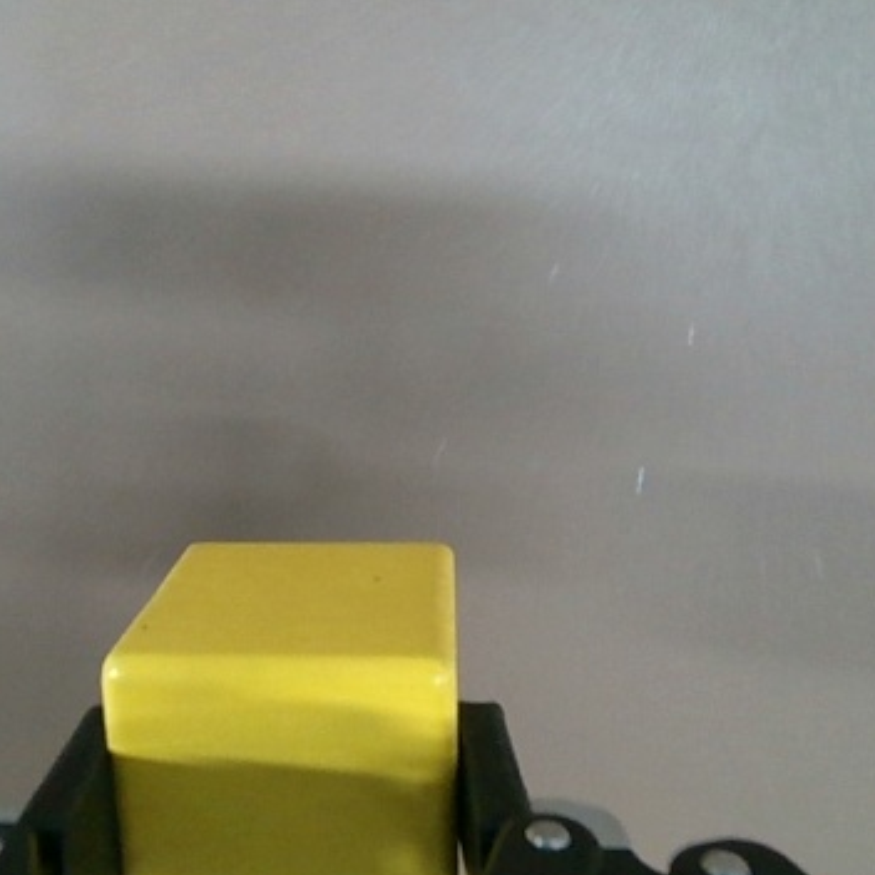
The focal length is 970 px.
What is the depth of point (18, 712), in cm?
33.0
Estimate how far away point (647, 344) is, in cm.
27.0
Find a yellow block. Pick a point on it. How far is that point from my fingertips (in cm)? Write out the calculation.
Where the fingertips would meet: at (293, 749), depth ≈ 16.4 cm
Yellow block: at (282, 682), depth ≈ 13.5 cm
Forward = object depth - fingertip depth = 13.5 - 16.4 = -2.9 cm
Right of the fingertips ≈ 0.0 cm
Down from the fingertips ≈ -2.0 cm
Distance = √(forward² + right² + down²) = √((-2.9)² + 0.0² + (-2.0)²) = 3.5 cm
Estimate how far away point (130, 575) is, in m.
0.311
